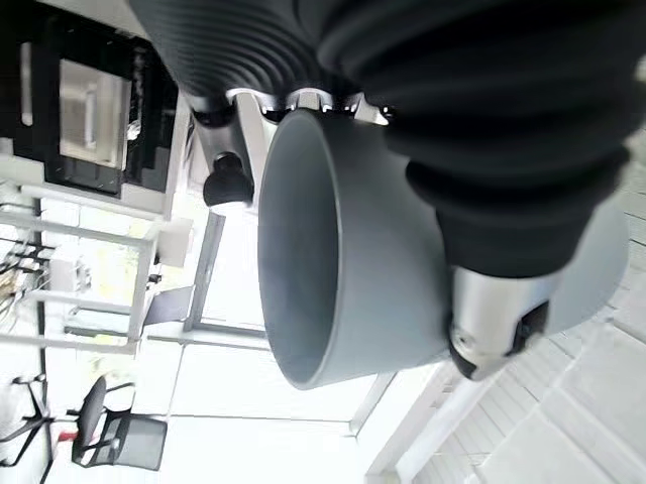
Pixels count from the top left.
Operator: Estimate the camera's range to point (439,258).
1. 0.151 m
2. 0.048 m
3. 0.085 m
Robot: 3
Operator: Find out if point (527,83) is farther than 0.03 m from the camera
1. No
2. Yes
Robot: 2
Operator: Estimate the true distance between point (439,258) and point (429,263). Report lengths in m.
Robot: 0.003 m
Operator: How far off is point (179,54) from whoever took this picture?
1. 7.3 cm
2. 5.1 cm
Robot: 1
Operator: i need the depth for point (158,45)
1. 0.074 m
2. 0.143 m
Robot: 1
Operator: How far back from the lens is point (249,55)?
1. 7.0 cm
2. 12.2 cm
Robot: 1
